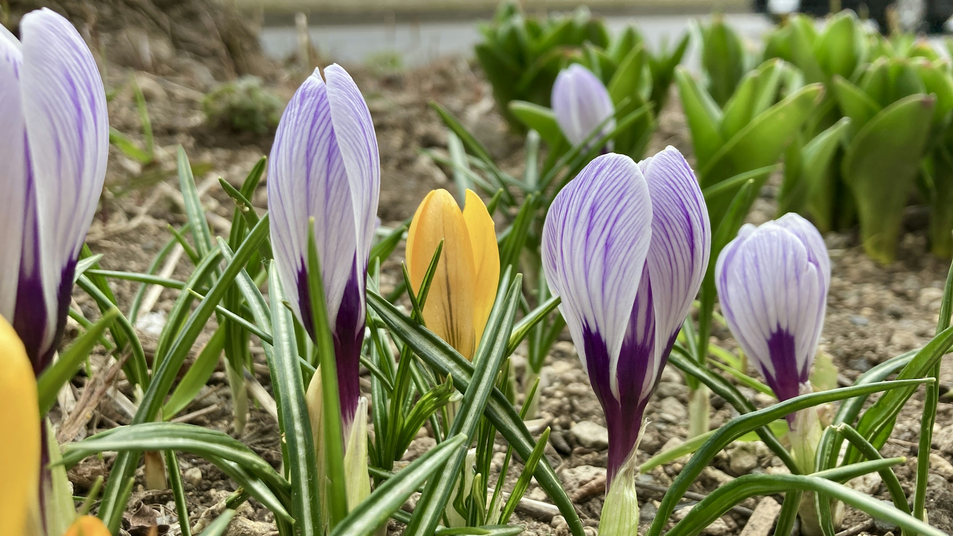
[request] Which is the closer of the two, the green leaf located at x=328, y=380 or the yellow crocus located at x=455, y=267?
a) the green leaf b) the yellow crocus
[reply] a) the green leaf
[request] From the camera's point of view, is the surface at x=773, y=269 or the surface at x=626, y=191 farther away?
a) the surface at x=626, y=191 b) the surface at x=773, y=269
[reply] b) the surface at x=773, y=269
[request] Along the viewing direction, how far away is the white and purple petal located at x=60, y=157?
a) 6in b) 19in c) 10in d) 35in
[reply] a) 6in
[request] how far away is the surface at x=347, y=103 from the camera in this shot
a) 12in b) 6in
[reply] b) 6in
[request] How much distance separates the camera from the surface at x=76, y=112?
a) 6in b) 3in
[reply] a) 6in
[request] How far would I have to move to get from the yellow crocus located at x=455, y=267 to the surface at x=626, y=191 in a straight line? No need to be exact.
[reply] 2in
